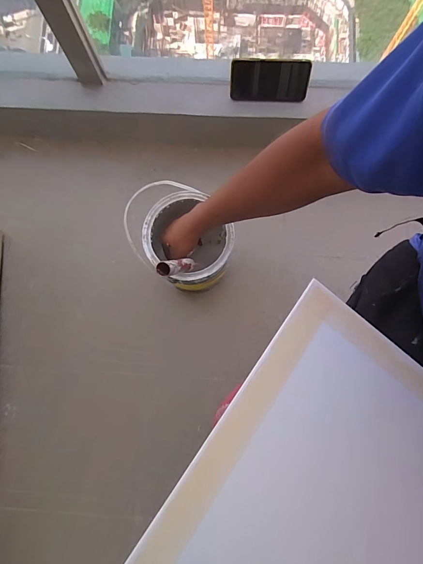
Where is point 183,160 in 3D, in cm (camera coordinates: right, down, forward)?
(-7.1, -31.0, 80.5)

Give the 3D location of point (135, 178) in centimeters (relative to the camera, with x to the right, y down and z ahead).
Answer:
(-18.6, -25.5, 77.5)

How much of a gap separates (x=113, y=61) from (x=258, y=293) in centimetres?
63.2

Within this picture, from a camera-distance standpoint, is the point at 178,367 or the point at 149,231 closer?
the point at 149,231

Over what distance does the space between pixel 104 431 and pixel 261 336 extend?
407 mm

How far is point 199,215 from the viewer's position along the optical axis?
1.693ft

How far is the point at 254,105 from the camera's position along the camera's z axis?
2.300ft

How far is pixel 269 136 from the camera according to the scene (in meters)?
0.753

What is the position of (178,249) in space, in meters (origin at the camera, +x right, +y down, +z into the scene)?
(-0.060, -0.060, 0.576)

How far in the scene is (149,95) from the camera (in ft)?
2.333

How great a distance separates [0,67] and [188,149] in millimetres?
455

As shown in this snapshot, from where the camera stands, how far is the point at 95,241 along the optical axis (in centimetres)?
74.4

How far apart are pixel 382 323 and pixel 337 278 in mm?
441

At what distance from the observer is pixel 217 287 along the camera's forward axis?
762mm

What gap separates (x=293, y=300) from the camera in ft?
2.501

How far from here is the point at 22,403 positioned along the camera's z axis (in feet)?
2.356

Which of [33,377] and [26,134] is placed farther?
[26,134]

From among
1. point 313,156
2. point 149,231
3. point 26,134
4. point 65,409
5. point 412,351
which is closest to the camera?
point 412,351

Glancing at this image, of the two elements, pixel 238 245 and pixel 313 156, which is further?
pixel 238 245

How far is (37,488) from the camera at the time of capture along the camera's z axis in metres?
0.684

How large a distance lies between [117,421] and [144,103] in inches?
27.89

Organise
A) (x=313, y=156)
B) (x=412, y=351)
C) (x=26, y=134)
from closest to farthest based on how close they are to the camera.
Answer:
(x=412, y=351) → (x=313, y=156) → (x=26, y=134)

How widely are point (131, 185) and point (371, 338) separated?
2.171 feet
